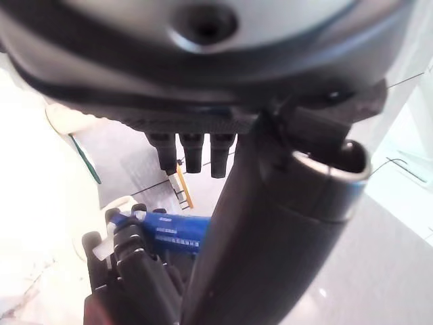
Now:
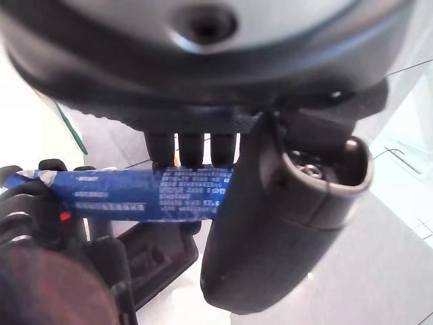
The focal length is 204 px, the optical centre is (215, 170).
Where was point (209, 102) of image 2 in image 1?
on the gripper
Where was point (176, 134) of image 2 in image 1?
on the gripper
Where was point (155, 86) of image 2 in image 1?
on the gripper
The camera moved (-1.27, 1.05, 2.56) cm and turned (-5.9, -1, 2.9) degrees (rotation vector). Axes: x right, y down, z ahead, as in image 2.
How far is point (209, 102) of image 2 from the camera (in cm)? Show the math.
Same point in image 1: it moves with the camera, so can't triangulate
Depth by eye: about 5.5 cm
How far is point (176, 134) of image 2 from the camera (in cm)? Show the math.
Same point in image 1: it moves with the camera, so can't triangulate
Depth by eye: about 5.9 cm
